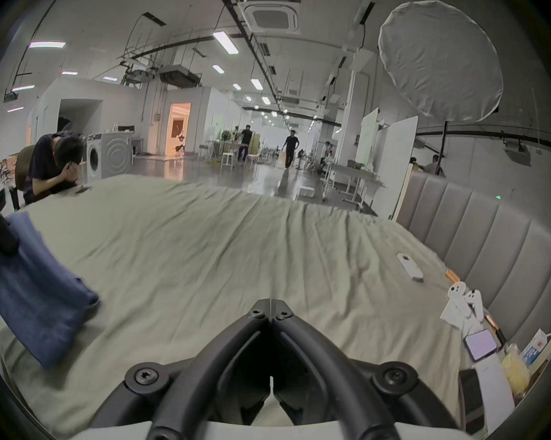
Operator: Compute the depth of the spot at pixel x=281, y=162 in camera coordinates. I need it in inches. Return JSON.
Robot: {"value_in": 263.4}
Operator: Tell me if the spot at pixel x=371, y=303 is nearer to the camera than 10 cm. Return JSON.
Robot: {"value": false}
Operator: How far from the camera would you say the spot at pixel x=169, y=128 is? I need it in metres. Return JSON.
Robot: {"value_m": 6.051}
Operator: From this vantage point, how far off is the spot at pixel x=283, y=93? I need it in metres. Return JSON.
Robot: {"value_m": 6.621}
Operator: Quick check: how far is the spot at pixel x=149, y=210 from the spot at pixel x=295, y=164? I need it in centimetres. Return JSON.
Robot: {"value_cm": 665.5}
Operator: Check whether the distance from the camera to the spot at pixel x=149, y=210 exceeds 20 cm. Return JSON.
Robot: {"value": true}
